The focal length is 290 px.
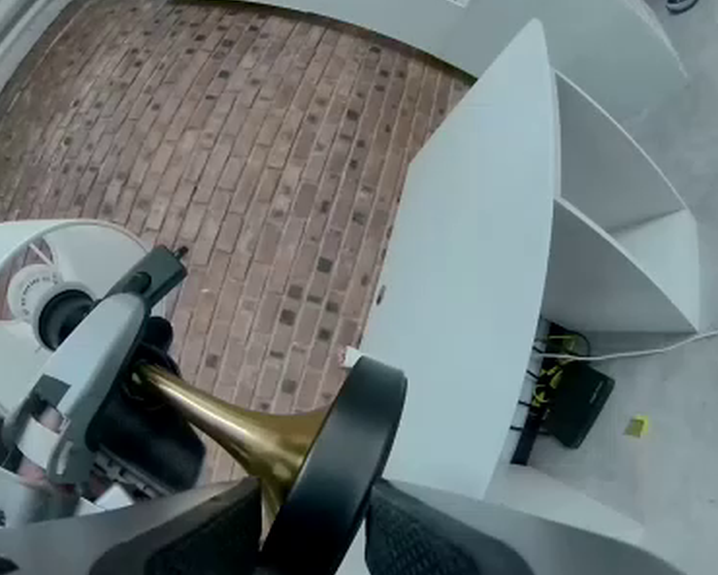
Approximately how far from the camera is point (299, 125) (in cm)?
92.6

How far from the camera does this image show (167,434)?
0.466 ft

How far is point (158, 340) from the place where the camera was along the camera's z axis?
0.174m

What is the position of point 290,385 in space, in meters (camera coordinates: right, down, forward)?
(-0.197, 0.284, 0.799)

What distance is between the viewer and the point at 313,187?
0.904 m

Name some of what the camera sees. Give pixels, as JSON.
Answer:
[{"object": "brass stem", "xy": [210, 416]}]

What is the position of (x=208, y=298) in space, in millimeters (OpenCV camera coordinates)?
(-430, 22, 772)

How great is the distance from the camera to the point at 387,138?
100.1 centimetres

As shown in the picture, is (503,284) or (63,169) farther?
(63,169)

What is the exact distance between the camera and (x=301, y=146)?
91.5 cm

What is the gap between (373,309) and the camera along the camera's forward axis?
861 mm

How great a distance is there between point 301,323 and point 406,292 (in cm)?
33.0

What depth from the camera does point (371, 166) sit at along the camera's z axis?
0.967m

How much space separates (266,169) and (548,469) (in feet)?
4.403

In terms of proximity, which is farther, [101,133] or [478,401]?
[101,133]

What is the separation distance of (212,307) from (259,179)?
420 millimetres

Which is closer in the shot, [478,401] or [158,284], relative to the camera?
[158,284]

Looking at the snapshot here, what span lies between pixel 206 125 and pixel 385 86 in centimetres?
66.0
